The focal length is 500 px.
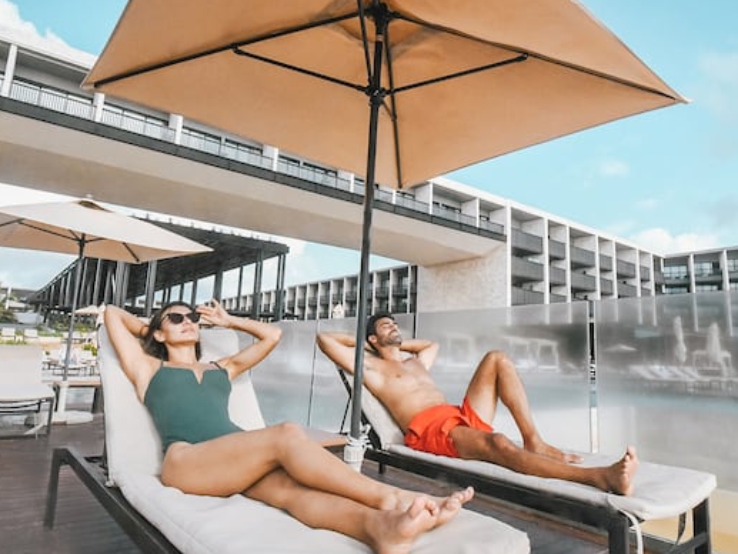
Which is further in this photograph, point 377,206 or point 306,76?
point 377,206

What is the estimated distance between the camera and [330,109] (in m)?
2.79

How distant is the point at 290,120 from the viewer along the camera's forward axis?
287 centimetres

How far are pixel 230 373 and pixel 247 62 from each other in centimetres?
158

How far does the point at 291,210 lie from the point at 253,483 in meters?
13.9

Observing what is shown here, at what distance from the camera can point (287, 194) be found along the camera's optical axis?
48.6 ft

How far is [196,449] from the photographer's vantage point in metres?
1.80

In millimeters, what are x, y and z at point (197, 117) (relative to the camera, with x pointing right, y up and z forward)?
(-945, 890, 2810)

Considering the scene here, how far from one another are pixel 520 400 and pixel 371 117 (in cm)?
179

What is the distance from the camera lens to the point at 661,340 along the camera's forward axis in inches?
119

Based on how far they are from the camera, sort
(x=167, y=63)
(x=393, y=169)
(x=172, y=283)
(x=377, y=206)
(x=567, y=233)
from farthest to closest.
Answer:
(x=567, y=233) > (x=172, y=283) > (x=377, y=206) > (x=393, y=169) > (x=167, y=63)

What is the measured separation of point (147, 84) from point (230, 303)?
2640cm

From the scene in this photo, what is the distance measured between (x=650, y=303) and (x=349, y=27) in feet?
8.04

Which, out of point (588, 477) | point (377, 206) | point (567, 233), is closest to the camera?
point (588, 477)

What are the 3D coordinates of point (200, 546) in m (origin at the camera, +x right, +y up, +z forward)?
(-0.42, -0.67, 1.30)

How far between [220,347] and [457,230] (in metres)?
16.9

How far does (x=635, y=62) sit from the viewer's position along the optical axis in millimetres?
1806

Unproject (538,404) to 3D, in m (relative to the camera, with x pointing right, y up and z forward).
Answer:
(1.26, -0.93, 3.62)

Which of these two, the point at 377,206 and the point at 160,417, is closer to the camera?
the point at 160,417

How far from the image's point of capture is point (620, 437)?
10.3ft

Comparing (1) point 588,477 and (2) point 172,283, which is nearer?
(1) point 588,477

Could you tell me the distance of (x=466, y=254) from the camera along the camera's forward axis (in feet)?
68.7

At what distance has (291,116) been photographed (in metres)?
2.84
